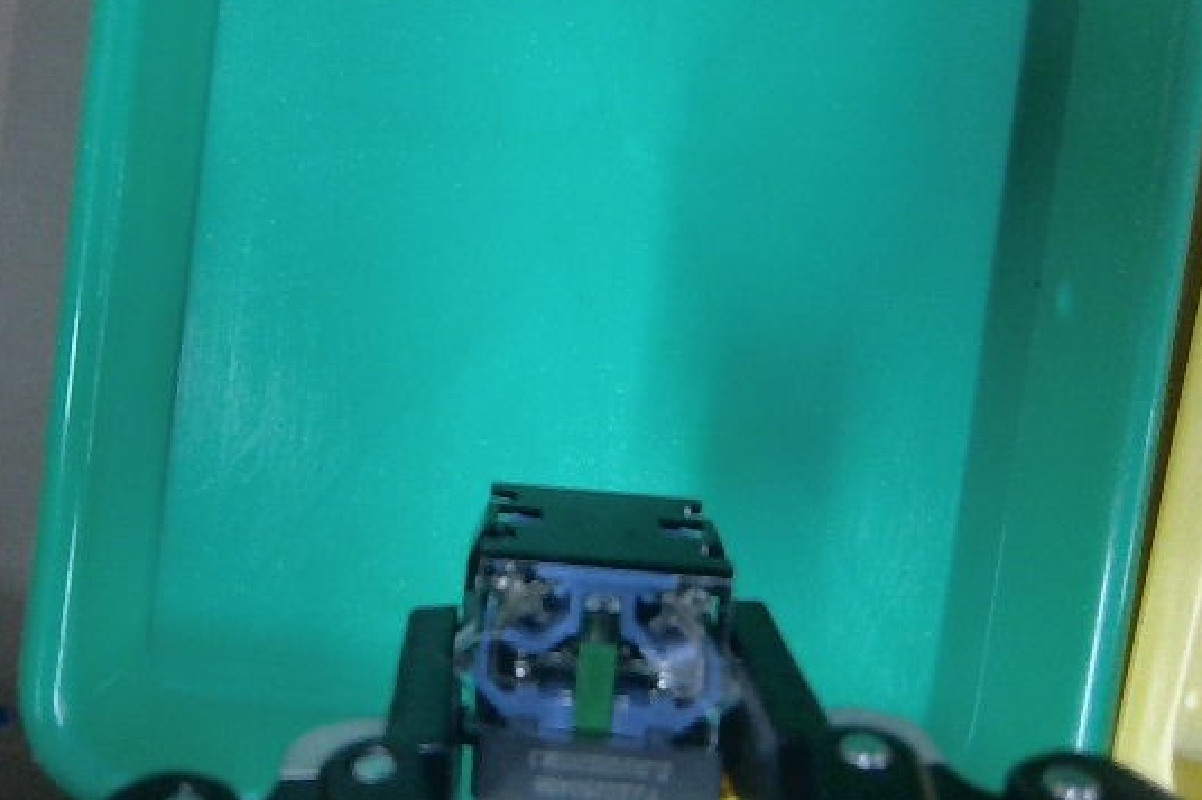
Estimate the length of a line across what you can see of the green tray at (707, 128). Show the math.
Actual size ≈ 25.0 cm
Opposite edges: (70, 276), (1180, 276)
Size in pixels = 1180 - 70 = 1110 px
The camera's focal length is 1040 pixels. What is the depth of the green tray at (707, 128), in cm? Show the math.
Depth = focal length × actual size / size in pixels = 1040 × 25.0 / 1110 = 23.4 cm
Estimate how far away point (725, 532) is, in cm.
26.2
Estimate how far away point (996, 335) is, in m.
0.261
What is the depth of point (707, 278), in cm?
25.9
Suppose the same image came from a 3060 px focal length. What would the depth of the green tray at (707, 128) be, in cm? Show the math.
Depth = focal length × actual size / size in pixels = 3060 × 25.0 / 1110 = 68.9 cm
